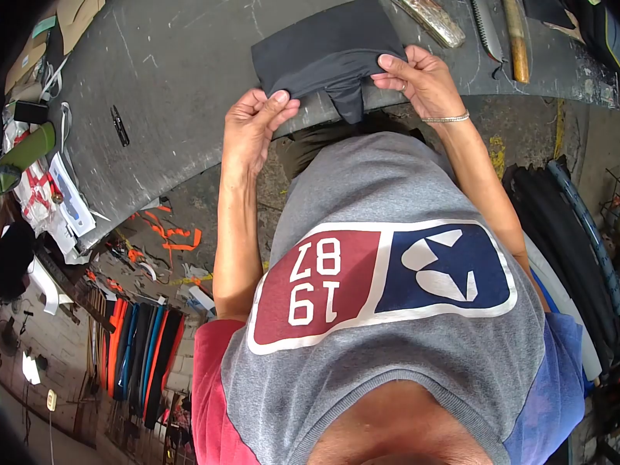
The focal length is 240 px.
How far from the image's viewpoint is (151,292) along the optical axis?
255.8cm

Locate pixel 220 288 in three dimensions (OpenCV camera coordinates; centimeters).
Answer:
(-14.1, 8.5, 34.9)

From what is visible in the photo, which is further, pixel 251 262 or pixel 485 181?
pixel 251 262

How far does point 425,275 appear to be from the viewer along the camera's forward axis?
172 mm

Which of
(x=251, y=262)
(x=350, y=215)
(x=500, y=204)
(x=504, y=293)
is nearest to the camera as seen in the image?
(x=504, y=293)

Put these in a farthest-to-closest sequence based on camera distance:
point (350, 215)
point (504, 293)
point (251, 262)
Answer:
1. point (251, 262)
2. point (350, 215)
3. point (504, 293)

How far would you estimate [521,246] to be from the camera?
251 millimetres

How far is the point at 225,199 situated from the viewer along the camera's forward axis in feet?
1.024

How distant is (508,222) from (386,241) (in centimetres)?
20.9

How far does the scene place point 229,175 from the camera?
0.294 m

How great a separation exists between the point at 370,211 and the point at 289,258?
87 millimetres

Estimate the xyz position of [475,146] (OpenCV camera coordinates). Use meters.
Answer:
(0.212, -0.116, 0.240)

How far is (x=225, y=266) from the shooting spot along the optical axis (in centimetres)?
34.0

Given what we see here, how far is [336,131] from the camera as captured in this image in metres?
0.578

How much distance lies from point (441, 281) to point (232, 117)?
1.003 ft

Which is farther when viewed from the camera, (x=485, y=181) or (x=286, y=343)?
(x=485, y=181)

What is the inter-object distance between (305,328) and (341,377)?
0.046m

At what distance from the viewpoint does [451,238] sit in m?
0.196

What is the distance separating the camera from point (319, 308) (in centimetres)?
18.0

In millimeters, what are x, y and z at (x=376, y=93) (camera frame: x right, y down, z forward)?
(96, -211, 306)

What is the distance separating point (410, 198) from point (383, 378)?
0.168 metres

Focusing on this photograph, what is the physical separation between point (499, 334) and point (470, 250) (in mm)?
83

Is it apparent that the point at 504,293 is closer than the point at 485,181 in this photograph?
Yes
